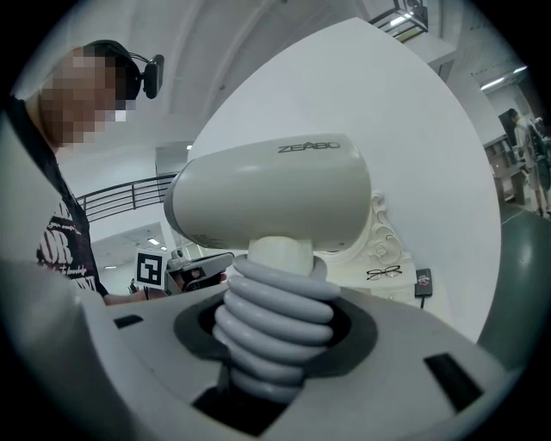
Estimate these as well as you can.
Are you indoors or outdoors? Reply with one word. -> Indoors
Which is closer to where the photo was taken from, the spot at 229,209 or the spot at 179,288? -> spot at 229,209
camera-to-spot at 160,193 minus camera-to-dryer at 276,194? Measure in mm. -> 2802
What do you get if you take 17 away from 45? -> Taking 17 away from 45 leaves 28.
Let me check the distance from the dryer at 276,194 to the spot at 160,193. Measure in mm. -> 4311
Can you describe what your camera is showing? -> A pale hair dryer with a coiled grey cord rests upright in a grey holder in front of a large white panel, while a person wearing a headset stands on the left.
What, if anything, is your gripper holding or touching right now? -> Nothing that I can see
